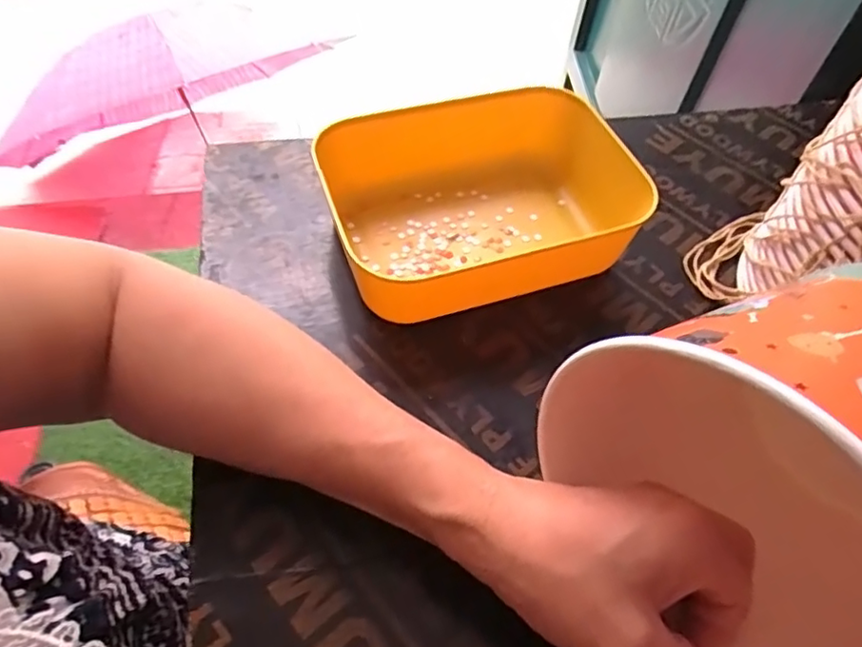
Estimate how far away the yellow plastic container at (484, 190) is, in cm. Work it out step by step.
Opposite edges: (338, 237), (636, 158)
Physical size ≈ 20.2 cm
Size in the image = √((636 - 338)² + (237 - 158)²) = 308 px
Focal length ≈ 590 px
Distance = focal length · physical size / size in the image = 590 · 20.2 / 308 = 38.7 cm
